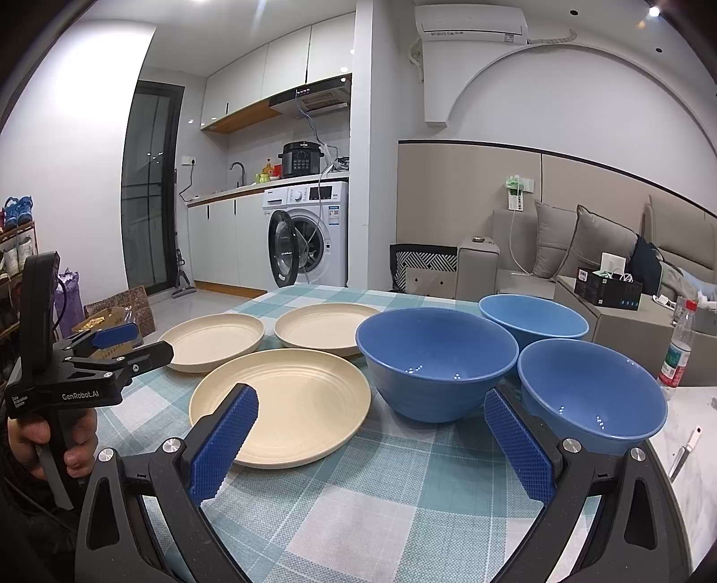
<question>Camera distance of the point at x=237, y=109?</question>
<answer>174 cm</answer>
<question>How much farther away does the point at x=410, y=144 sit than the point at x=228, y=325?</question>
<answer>126 cm</answer>
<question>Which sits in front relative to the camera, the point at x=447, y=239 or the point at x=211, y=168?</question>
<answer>The point at x=447, y=239</answer>
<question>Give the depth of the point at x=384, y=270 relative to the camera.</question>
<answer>189 cm</answer>
